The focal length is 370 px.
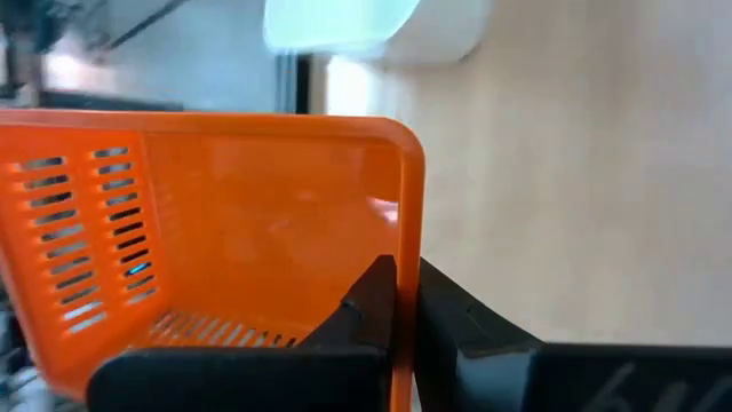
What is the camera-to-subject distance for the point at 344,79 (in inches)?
13.95

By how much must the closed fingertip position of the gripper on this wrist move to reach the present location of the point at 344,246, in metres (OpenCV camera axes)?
(-0.021, -0.003, 0.053)

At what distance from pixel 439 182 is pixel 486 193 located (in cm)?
4.0

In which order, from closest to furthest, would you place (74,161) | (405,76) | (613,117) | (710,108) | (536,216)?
(74,161), (710,108), (613,117), (536,216), (405,76)

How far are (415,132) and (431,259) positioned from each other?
10.3 centimetres

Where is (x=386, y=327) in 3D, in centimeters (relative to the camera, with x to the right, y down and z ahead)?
(0.3, 2.0, 6.4)

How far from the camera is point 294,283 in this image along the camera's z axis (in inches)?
6.82

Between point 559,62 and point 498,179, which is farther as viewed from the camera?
point 498,179

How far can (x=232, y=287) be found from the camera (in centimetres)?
18.3

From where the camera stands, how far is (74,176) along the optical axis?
159 mm

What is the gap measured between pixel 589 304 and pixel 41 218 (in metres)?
0.28

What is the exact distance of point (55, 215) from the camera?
15.4cm

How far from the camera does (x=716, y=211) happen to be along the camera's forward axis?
17.9 cm

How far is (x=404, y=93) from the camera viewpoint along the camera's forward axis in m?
0.31

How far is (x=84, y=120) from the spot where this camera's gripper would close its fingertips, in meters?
0.11

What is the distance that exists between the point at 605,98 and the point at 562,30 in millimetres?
51

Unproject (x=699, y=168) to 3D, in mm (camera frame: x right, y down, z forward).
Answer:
(165, -21, 183)

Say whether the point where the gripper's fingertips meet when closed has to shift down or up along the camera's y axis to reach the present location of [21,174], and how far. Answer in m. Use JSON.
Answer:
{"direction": "up", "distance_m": 0.033}

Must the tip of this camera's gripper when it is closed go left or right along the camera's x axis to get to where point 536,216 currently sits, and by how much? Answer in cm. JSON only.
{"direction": "right", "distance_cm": 9.9}

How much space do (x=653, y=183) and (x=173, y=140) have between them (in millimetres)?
246

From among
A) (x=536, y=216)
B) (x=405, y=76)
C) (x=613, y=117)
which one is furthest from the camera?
(x=405, y=76)

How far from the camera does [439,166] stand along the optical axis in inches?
11.28

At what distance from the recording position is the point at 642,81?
0.644ft

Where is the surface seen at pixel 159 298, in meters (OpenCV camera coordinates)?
(-0.109, 0.046, 0.192)

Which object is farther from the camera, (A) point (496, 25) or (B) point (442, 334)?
(A) point (496, 25)
